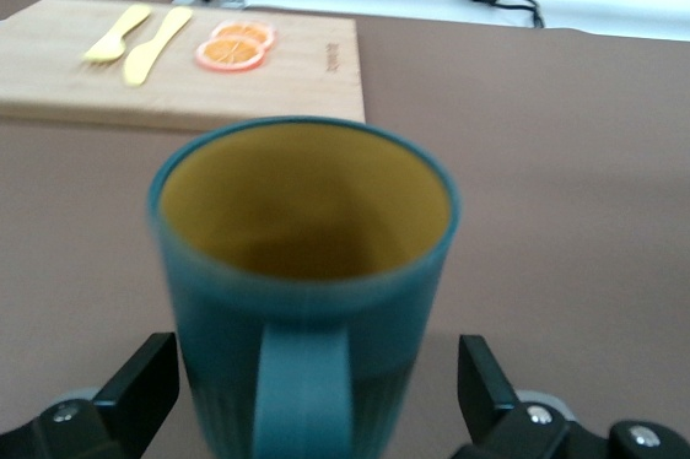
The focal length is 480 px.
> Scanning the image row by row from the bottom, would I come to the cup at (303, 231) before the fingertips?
no
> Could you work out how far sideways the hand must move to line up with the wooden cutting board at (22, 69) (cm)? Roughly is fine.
left by 23 centimeters
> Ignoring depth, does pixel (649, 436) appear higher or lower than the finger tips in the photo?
lower
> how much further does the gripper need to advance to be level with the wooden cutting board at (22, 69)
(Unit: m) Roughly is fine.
around 0.20 meters
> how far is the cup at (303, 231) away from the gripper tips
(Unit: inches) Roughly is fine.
around 2 inches
